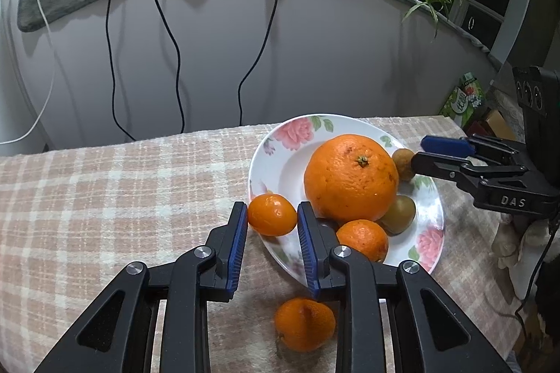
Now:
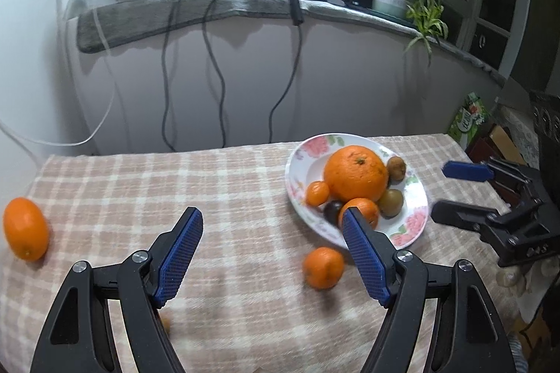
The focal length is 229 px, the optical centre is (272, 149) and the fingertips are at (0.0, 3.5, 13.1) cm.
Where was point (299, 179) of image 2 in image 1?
[267, 183]
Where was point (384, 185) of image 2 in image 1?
[394, 196]
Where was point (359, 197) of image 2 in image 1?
[362, 218]
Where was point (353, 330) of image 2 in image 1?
out of view
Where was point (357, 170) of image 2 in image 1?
[358, 177]
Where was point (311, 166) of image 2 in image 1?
[288, 163]
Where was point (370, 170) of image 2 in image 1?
[377, 176]
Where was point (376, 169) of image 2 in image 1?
[385, 174]
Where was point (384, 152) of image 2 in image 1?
[387, 141]
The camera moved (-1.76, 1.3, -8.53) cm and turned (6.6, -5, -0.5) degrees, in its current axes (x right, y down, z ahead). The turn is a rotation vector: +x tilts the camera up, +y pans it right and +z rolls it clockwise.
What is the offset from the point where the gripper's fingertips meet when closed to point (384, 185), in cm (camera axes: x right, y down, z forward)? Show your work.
Match in image 1: (394, 196)
Lens distortion: large, but it mostly cancels out here
Corrected for the turn = (394, 196) rotated by (-6.6, 5, 0.5) degrees = (425, 229)
Disparity in y = 229 − 185 = 44 px
Pixels from centre = 229 − 149 = 80 px
Depth = (focal length × move down − pixels from centre × move ahead) / disparity = (229 × 1.3 − 80 × (-8.53)) / 44 = (297.7 − (-682.4)) / 44 = 980.1 / 44 = 22.3 cm
Right of the camera ≈ 12.0 cm
Down from the camera ≈ 3.8 cm
Offset = (right, down, depth) − fingertips = (12.0, 3.8, 22.3) − (0.0, 3.5, 13.1) = (12.0, 0.3, 9.2) cm
Between the fingers? no
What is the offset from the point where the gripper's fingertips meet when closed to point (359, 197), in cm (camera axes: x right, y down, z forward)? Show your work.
Match in image 1: (362, 218)
Lens distortion: small
Corrected for the turn = (362, 218) rotated by (-6.6, 5, 0.5) degrees = (390, 252)
Disparity in y = 252 − 197 = 55 px
Pixels from centre = 252 − 149 = 103 px
Depth = (focal length × move down − pixels from centre × move ahead) / disparity = (229 × 1.3 − 103 × (-8.53)) / 55 = (297.7 − (-878.59)) / 55 = 1176.29 / 55 = 21.4 cm
Right of the camera ≈ 8.8 cm
Down from the camera ≈ 4.8 cm
Offset = (right, down, depth) − fingertips = (8.8, 4.8, 21.4) − (0.0, 3.5, 13.1) = (8.8, 1.3, 8.3) cm
Between the fingers? no
